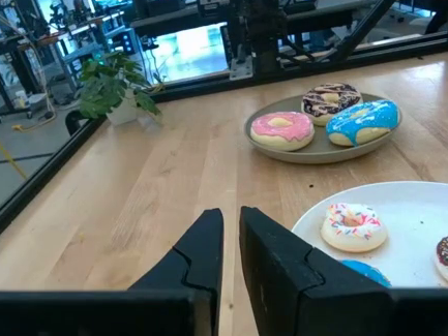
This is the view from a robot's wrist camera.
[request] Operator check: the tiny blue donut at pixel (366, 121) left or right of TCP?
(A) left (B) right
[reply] B
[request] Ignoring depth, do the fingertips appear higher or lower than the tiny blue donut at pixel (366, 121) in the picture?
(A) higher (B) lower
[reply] B
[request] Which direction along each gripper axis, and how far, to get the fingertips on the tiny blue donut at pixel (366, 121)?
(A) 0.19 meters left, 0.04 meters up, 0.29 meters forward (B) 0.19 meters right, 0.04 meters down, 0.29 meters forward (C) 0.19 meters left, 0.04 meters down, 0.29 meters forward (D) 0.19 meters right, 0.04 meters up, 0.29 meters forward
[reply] B
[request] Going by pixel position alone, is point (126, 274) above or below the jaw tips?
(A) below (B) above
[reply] A
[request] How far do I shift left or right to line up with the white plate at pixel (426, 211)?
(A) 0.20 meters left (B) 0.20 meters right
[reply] B
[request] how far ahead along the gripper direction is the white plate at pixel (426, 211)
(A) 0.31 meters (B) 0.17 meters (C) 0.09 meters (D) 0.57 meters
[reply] B
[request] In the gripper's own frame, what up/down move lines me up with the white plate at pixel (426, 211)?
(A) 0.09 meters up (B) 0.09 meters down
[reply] B
